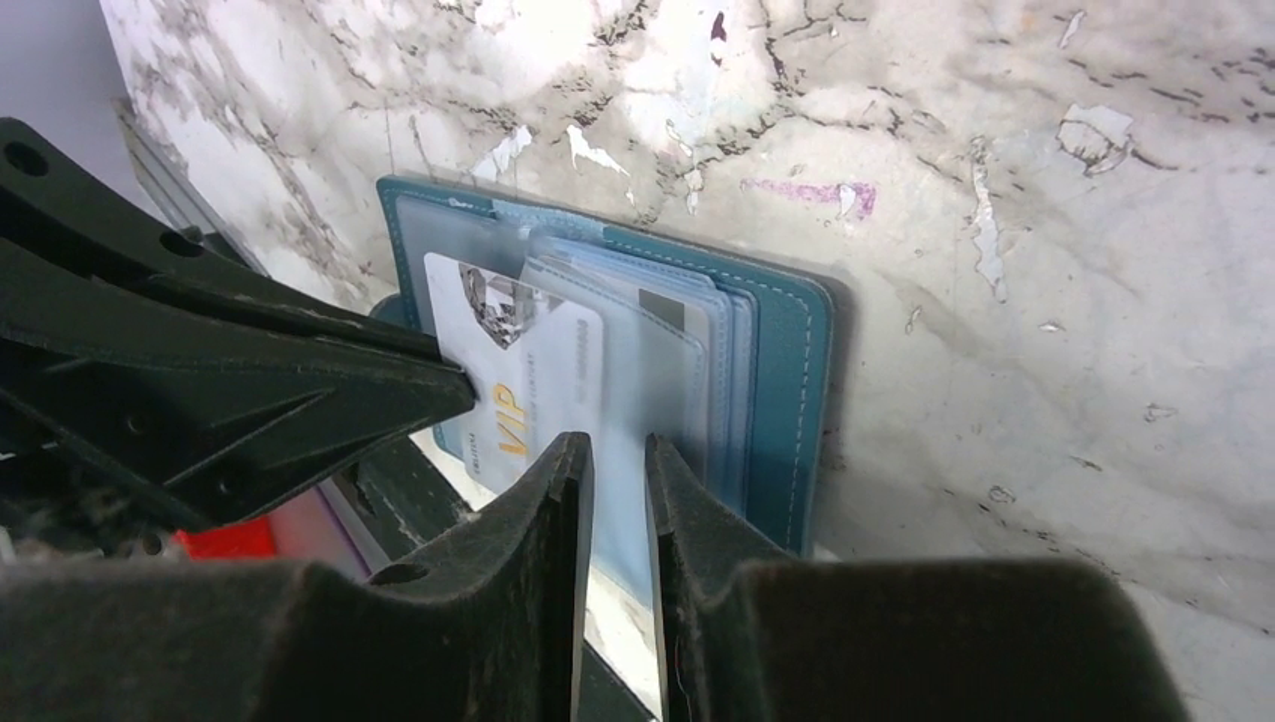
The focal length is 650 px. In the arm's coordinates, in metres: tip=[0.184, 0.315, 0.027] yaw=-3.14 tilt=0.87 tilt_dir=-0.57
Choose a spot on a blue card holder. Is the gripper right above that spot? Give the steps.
Blue card holder: at (790, 297)
Going straight down, the gripper lands at: (639, 436)
Error right in the picture: about 0.035 m
Error up in the picture: about 0.042 m
Picture right, in the arm's axes = (cos(yaw), sin(yaw)) = (cos(-3.14), sin(-3.14)) = (-1.000, -0.002)
Picture up, in the arm's axes = (-sin(yaw), cos(yaw)) = (0.002, -1.000)
Move = error right * picture right + error up * picture up = 0.035 * (-1.000, -0.002) + 0.042 * (0.002, -1.000) = (-0.035, -0.042) m
Target = tip + move = (0.184, 0.315) + (-0.035, -0.042) = (0.149, 0.273) m
Distance to move = sqrt((-0.035)^2 + (-0.042)^2) = 0.055 m
Lined up (within 0.02 m)? 0.055 >= 0.02, so no
